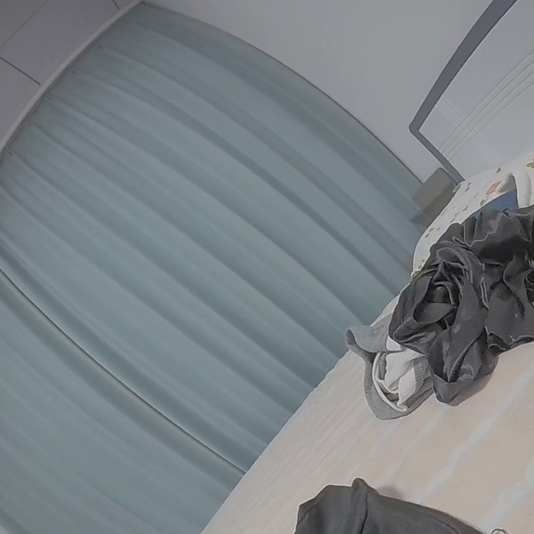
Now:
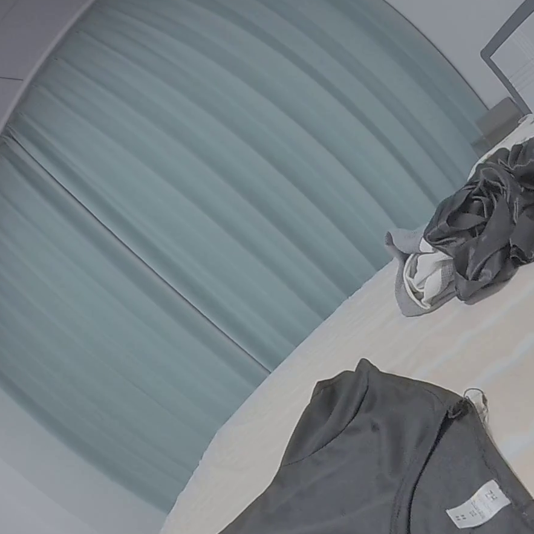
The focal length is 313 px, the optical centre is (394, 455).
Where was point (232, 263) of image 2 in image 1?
[193, 365]
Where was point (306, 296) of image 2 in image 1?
[271, 392]
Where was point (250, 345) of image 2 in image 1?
[221, 446]
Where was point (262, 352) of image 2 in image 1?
[234, 452]
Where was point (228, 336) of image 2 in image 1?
[197, 439]
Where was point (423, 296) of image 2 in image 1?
[398, 398]
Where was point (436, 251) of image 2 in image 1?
[406, 349]
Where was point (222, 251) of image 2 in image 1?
[182, 355]
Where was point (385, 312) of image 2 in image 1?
[356, 412]
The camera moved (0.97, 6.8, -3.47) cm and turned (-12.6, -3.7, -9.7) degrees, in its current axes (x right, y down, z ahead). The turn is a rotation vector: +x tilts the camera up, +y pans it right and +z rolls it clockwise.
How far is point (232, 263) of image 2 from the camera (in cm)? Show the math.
Match in image 1: (193, 365)
Lens distortion: too large to triangulate
Depth: about 126.4 cm
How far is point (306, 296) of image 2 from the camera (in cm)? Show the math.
Match in image 1: (271, 392)
Lens distortion: too large to triangulate
Depth: about 141.4 cm
